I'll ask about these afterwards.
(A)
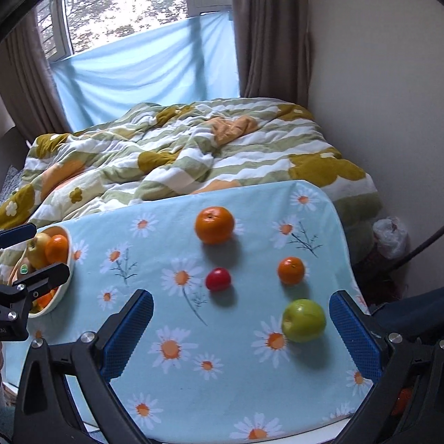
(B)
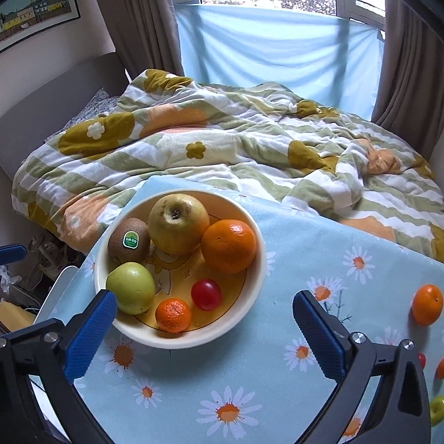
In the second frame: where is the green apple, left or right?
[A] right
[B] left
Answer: B
